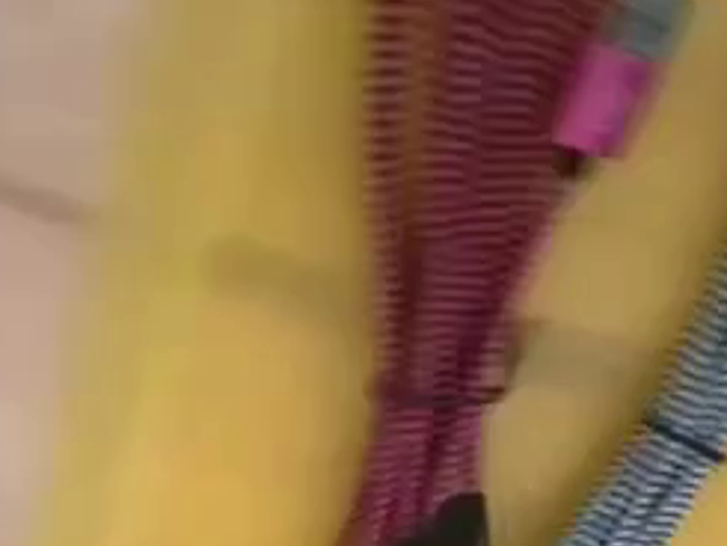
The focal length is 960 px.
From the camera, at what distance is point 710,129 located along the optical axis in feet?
0.542

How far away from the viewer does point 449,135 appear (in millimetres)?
159

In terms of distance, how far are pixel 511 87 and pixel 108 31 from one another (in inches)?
2.50

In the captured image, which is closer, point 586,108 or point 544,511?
point 586,108

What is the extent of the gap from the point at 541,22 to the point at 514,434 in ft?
0.264

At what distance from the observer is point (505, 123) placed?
158mm

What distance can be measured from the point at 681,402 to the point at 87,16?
122 mm

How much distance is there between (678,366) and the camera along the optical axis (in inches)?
7.14

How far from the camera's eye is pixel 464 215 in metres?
0.164

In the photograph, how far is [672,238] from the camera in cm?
17.3

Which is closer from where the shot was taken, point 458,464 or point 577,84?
point 577,84

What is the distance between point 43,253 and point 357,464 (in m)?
0.068

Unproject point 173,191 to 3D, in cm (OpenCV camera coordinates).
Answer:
(-3.1, -1.3, 17.5)

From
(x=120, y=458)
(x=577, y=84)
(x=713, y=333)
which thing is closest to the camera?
(x=577, y=84)

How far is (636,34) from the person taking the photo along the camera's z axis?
6.05 inches

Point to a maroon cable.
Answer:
(488, 182)

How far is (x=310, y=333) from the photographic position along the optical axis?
183 millimetres

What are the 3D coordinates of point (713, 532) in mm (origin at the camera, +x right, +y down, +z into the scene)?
(77, 57, 199)
